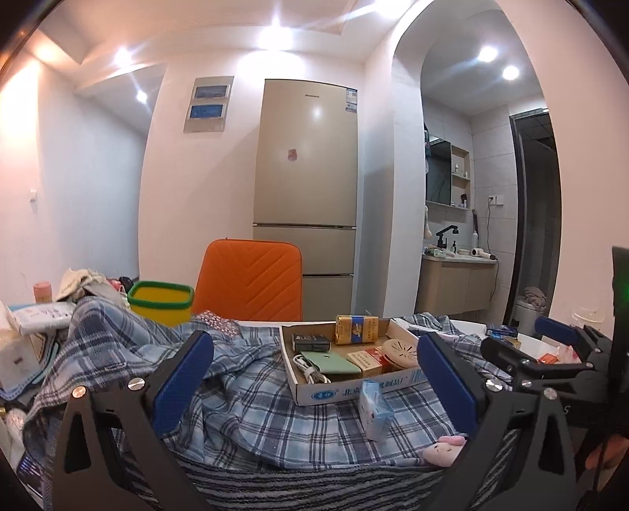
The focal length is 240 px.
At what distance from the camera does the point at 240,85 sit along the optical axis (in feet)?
4.599

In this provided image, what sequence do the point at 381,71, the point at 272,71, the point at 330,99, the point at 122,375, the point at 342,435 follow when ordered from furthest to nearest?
1. the point at 272,71
2. the point at 381,71
3. the point at 330,99
4. the point at 342,435
5. the point at 122,375

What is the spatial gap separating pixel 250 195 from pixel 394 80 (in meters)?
1.278

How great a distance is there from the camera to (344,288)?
4.109 feet

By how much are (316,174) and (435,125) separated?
151.1cm

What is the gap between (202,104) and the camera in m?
1.374

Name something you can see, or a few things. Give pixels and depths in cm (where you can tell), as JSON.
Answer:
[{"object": "blue plaid shirt", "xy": [252, 397], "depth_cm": 28.6}, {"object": "cardboard box", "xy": [354, 387], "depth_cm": 28.5}, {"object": "light-blue tissue pack", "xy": [376, 409], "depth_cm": 22.1}, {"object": "small pink plush hair tie", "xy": [442, 452]}]

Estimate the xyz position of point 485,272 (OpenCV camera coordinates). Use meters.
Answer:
(1.334, 0.078, 1.531)

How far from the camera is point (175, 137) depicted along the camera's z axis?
138.2 cm

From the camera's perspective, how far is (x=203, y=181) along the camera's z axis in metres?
1.485

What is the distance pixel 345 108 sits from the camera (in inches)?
43.59

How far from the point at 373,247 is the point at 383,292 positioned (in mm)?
320

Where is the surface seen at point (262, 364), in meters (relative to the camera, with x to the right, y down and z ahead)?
(-0.084, 0.168, 0.370)

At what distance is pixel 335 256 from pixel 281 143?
2.063 ft

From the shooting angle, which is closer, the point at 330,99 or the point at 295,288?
the point at 295,288

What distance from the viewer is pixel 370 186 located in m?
1.612

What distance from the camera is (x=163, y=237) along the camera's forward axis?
1.488 metres

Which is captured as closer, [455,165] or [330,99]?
[330,99]
